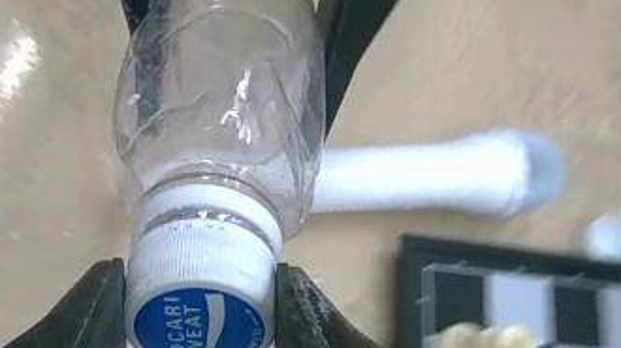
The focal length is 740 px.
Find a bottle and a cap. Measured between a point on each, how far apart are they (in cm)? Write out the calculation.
Bottle: at (221, 83), depth ≈ 16.3 cm
Cap: at (200, 271), depth ≈ 13.3 cm
Offset across the image ≈ 3.8 cm
Depth offset = 16.3 − 13.3 = 3.0 cm
Distance = √(offset across the image² + depth offset²) = √(3.8² + 3.0²) = 4.8 cm
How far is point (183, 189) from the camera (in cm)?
14.7
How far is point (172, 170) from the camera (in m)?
0.153
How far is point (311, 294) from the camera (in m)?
0.131
